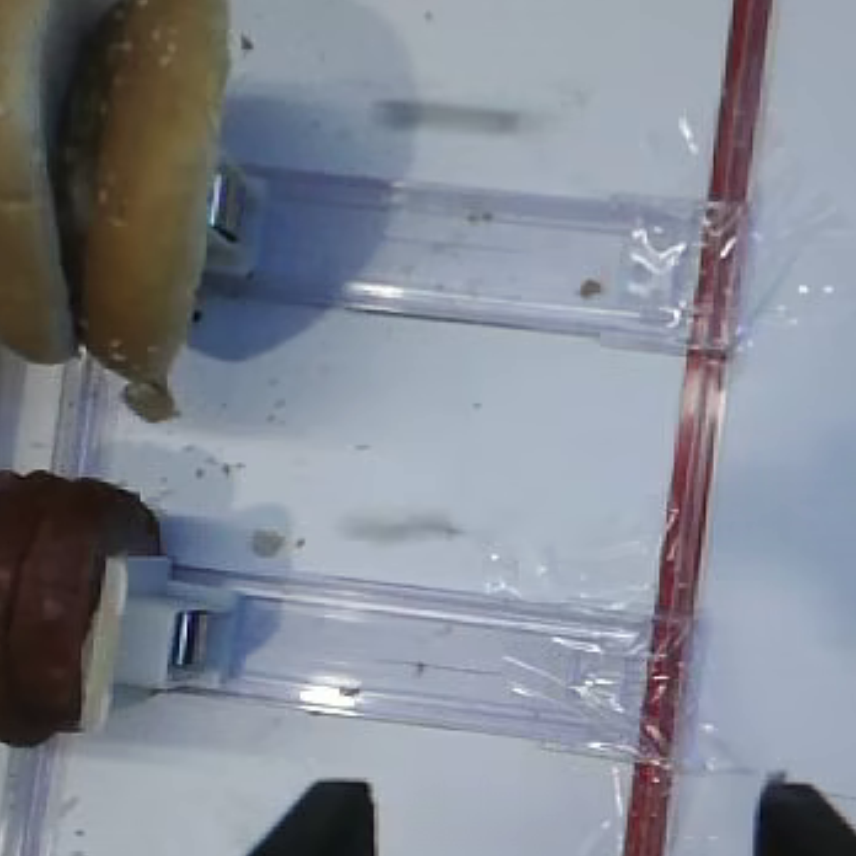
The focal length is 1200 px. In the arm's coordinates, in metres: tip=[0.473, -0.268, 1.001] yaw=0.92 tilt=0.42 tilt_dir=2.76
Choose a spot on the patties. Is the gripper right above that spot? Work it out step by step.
Patties: at (8, 608)
Spot straight below the gripper: (646, 659)
Offset right in the image: about -0.139 m
Offset up in the image: about 0.014 m
Image right, in the arm's axes = (cos(yaw), sin(yaw)) = (cos(0.92), sin(0.92)) = (0.606, 0.796)
Image up, in the arm's axes = (-sin(yaw), cos(yaw)) = (-0.796, 0.606)
Move = offset right * image right + offset up * image up = -0.139 * (0.606, 0.796) + 0.014 * (-0.796, 0.606) = (-0.095, -0.102) m
Target = tip + move = (0.473, -0.268) + (-0.095, -0.102) = (0.378, -0.370) m
Distance to move = sqrt((-0.095)^2 + (-0.102)^2) = 0.139 m
Lined up (within 0.02 m)? 0.139 >= 0.02, so no
